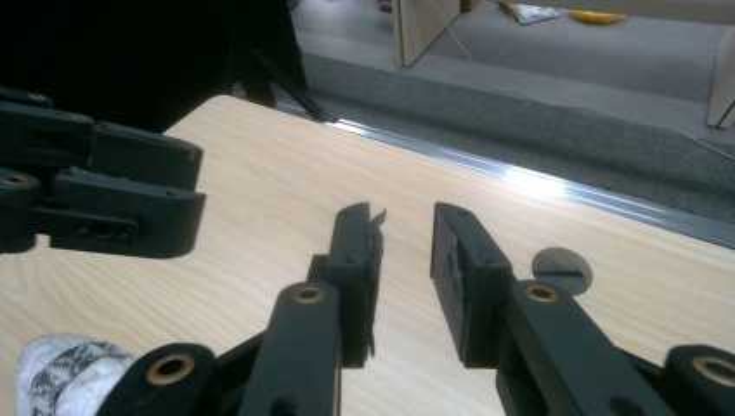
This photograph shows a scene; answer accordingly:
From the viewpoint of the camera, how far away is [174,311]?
0.357 metres

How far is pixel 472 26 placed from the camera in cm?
183.4

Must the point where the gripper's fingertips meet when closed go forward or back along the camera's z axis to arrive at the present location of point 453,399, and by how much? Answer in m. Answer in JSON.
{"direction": "forward", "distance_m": 0.164}

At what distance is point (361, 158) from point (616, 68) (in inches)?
59.00

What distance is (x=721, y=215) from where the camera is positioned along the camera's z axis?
1.014 meters

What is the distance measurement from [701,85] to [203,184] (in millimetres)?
1699

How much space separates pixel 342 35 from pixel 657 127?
58.32 inches

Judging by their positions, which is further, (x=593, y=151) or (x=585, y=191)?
(x=593, y=151)

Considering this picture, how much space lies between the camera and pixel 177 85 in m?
1.242

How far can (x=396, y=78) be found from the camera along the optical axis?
1646 mm

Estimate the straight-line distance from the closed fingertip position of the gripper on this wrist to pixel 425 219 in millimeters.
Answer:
277

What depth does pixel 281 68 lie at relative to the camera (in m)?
1.438

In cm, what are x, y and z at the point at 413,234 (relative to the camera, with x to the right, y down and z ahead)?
(4.6, 2.7, 37.4)

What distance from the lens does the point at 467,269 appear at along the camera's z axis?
0.078 metres

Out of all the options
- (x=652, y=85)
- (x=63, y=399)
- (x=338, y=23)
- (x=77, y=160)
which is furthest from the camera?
(x=338, y=23)

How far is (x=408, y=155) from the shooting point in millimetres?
449

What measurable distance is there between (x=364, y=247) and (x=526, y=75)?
167.0cm

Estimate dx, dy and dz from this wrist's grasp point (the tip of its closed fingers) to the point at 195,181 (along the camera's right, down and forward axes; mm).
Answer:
(-86, -19, 58)

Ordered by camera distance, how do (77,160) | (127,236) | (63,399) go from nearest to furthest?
(127,236), (63,399), (77,160)

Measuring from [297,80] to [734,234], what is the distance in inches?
56.11

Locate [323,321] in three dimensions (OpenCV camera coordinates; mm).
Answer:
(-7, 18, 61)

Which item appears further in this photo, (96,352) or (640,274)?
(640,274)

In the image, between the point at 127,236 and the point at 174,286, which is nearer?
the point at 127,236

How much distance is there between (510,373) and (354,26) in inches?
87.05

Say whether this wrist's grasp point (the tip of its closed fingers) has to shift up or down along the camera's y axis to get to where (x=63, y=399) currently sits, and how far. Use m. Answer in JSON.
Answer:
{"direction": "down", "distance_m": 0.054}

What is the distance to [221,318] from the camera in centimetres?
34.6

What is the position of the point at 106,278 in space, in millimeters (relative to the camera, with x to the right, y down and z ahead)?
(-274, 74, 393)
